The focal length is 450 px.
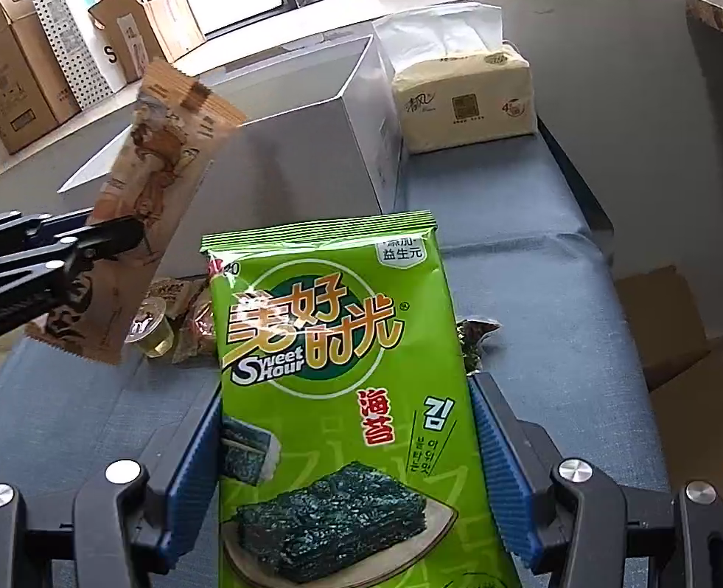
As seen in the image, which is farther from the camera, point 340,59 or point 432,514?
point 340,59

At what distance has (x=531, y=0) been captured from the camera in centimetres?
41.8

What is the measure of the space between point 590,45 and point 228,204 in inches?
18.08

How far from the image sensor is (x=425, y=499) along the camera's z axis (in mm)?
99

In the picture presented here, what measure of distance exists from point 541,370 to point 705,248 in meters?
0.627

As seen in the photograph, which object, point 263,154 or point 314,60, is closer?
point 263,154

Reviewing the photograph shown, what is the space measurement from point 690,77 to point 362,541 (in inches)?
25.35

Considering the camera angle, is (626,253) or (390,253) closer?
(390,253)

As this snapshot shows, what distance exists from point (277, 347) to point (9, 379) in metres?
0.429

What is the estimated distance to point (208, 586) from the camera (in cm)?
18.3

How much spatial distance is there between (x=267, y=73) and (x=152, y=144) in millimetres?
279

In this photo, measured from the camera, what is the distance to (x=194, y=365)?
1.003 ft

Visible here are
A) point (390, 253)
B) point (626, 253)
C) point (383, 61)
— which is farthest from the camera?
point (626, 253)

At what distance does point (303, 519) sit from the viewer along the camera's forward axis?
0.096m

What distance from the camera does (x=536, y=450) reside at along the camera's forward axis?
3.42 inches

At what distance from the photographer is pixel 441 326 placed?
12.1 cm

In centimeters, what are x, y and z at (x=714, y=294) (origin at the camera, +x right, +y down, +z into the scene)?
(66.6, 1.2, 66.4)

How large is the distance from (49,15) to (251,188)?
870 mm

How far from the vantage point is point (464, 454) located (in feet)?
0.341

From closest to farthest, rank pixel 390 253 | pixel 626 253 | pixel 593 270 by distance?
pixel 390 253
pixel 593 270
pixel 626 253

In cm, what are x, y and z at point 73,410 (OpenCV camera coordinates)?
(-23.0, 9.8, 30.4)

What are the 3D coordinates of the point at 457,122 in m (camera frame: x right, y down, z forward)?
(0.094, -0.164, 0.409)

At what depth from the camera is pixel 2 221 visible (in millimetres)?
206
